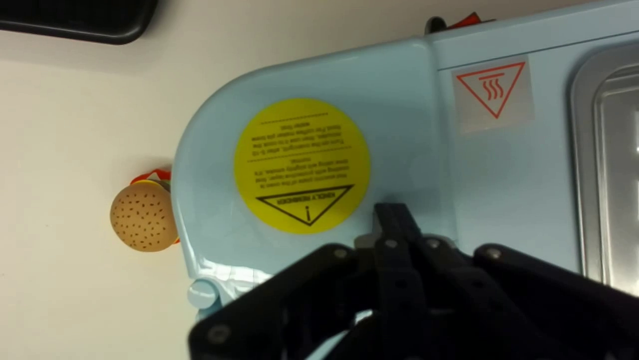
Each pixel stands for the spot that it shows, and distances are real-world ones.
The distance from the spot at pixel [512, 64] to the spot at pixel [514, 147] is 3.8 cm.
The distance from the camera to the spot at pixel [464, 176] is 17.5 cm.
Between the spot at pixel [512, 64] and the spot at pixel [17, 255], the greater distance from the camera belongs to the spot at pixel [17, 255].
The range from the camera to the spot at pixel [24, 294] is 41.4 cm.
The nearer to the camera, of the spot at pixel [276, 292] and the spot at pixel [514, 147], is the spot at pixel [276, 292].
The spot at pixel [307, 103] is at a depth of 16.8 cm.
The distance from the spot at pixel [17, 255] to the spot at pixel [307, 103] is 42.3 cm.
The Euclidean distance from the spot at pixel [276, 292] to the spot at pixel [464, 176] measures 11.4 cm.
